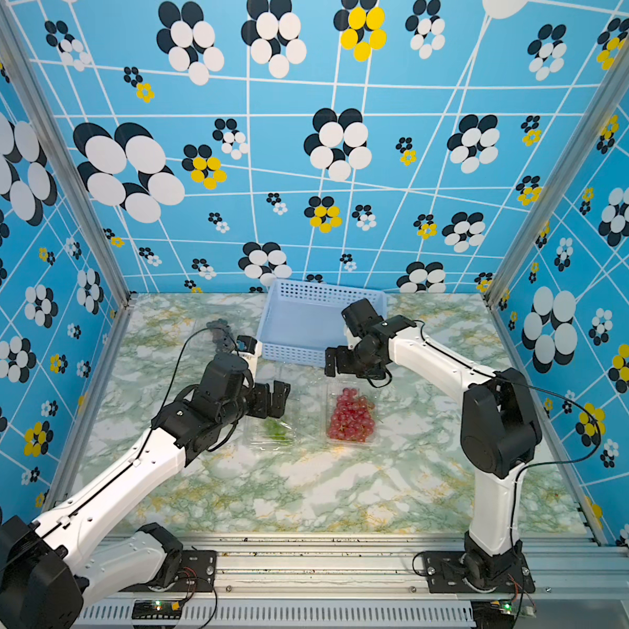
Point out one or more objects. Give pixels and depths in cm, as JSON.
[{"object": "black grape bunch", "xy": [220, 333], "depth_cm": 109.4}, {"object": "aluminium base rail frame", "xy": [382, 570], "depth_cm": 76.9}]
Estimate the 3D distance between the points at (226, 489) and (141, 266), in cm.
71.4
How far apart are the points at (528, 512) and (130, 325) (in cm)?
111.9
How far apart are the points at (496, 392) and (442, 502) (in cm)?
39.3
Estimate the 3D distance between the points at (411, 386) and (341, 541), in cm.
42.2
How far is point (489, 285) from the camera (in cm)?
123.0
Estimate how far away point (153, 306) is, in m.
1.210
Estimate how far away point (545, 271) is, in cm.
102.0
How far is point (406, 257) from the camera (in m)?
1.166
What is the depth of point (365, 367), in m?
0.822
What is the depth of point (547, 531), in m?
0.798
